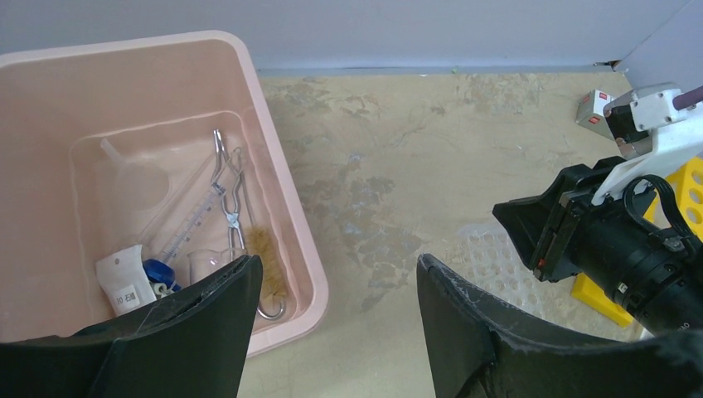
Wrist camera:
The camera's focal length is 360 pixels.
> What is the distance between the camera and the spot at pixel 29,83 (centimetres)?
approx. 29.5 cm
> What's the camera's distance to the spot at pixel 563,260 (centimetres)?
approx. 27.2 cm
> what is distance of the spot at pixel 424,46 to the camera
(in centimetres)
approx. 54.2 cm
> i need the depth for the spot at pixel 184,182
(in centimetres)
approx. 42.1 cm
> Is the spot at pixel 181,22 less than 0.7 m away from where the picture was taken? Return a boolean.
true
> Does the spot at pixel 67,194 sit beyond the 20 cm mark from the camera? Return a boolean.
true
